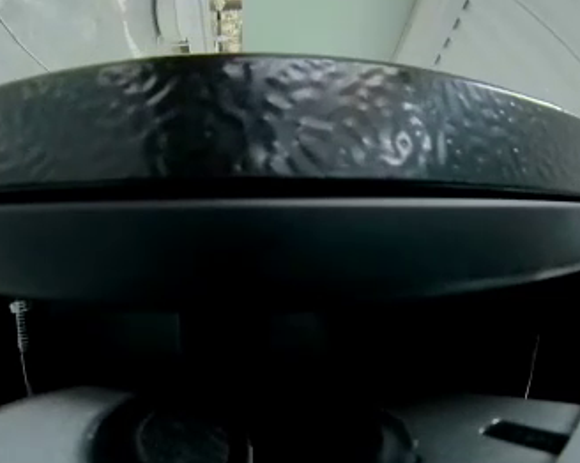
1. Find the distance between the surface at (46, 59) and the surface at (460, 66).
roughly 331.0 centimeters
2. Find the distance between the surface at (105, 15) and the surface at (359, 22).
roughly 265.5 centimeters
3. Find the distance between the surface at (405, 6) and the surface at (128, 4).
roughly 276.9 centimeters
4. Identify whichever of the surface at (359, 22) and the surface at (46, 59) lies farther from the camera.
the surface at (359, 22)
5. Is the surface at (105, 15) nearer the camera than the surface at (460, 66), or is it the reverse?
the surface at (105, 15)
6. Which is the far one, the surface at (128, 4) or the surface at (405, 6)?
the surface at (405, 6)
